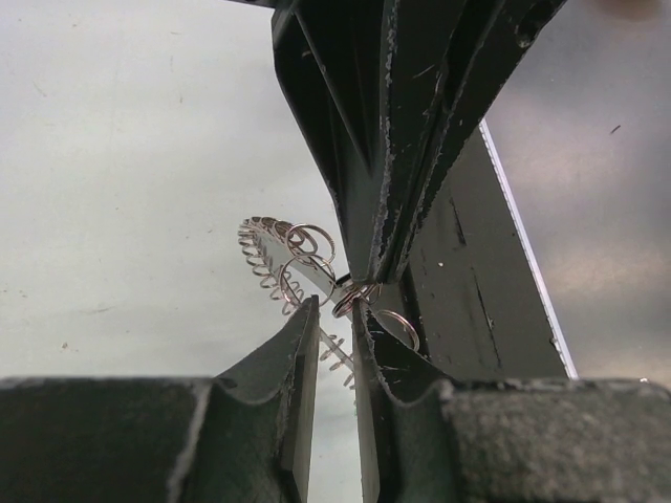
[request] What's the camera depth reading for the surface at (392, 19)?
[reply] ~80 mm
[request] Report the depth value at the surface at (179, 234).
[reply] ~369 mm
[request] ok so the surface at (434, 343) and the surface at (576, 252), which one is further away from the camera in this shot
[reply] The surface at (576, 252)
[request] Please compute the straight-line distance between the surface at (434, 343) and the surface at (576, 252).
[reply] ~180 mm
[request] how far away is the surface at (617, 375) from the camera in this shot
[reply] ~353 mm
